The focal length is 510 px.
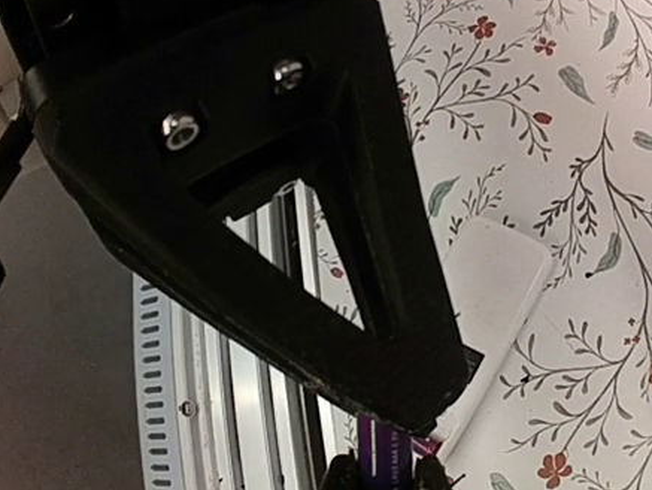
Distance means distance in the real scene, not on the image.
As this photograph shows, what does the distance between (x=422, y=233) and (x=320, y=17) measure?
0.144 feet

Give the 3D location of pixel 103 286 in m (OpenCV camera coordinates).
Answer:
(-0.183, 0.035, 0.392)

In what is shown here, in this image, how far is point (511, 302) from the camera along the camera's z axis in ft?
0.831

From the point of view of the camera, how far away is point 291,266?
12.78 inches

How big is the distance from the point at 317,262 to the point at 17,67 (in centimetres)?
24.3

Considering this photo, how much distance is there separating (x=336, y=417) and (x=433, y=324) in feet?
0.706

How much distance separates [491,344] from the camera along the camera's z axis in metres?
0.243

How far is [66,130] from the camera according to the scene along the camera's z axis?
69 mm

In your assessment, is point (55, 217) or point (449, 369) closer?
point (449, 369)

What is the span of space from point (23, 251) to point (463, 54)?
44.8 cm

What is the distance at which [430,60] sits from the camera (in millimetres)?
321

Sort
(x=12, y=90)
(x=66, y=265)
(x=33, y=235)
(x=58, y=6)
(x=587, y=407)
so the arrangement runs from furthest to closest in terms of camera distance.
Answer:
(x=33, y=235)
(x=66, y=265)
(x=587, y=407)
(x=12, y=90)
(x=58, y=6)

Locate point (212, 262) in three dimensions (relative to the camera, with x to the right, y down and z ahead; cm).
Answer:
(-1.7, 0.3, 7.7)

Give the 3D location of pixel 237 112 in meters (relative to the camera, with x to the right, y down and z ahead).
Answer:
(-0.015, -0.022, 0.084)

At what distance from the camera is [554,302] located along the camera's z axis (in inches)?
9.83

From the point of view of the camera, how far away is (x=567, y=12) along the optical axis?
287 millimetres

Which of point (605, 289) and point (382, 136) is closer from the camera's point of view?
point (382, 136)

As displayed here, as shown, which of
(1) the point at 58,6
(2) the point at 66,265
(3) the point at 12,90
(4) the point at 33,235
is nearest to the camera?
(1) the point at 58,6

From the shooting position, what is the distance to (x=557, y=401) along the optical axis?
0.236 meters

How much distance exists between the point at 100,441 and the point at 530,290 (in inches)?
12.94

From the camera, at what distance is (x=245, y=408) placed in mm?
311

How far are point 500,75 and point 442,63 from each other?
41mm
